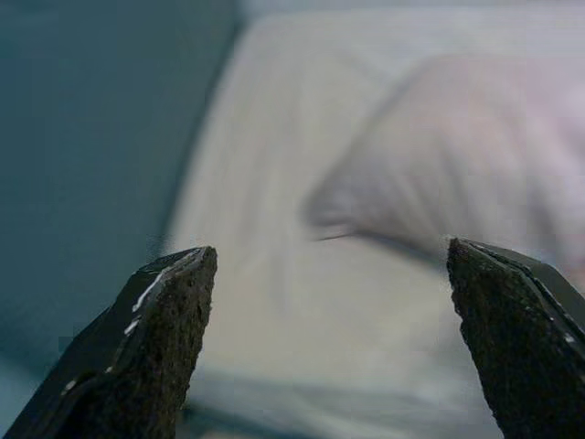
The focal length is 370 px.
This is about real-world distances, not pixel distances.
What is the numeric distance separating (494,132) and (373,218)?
153 millimetres

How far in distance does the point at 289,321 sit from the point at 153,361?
374 mm

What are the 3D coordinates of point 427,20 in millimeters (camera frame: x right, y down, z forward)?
(308, -474, 867)

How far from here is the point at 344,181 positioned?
17.47 inches

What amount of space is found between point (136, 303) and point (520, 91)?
462mm

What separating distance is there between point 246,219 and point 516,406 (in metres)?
0.47

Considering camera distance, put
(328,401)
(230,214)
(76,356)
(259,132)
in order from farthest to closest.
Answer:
1. (259,132)
2. (230,214)
3. (328,401)
4. (76,356)

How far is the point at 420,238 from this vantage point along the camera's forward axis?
42.1 cm

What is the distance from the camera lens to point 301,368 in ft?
1.32

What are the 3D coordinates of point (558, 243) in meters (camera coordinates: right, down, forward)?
(0.239, 0.017, 0.339)

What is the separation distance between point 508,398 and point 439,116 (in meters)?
0.38

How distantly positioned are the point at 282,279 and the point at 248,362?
0.10 metres

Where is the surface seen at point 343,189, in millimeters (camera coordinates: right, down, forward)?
(57, -40, 445)

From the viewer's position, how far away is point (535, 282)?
0.07 meters

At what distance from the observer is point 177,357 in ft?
0.26

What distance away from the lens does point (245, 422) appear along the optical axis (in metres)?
0.42

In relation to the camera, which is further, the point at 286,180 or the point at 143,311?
the point at 286,180

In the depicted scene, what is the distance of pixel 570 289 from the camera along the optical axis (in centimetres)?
6.9

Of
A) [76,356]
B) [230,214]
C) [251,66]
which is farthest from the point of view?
[251,66]

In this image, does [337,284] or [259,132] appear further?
[259,132]

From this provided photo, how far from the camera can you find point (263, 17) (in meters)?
0.93

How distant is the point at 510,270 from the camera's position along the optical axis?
0.251 ft

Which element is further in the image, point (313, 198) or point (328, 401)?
point (313, 198)
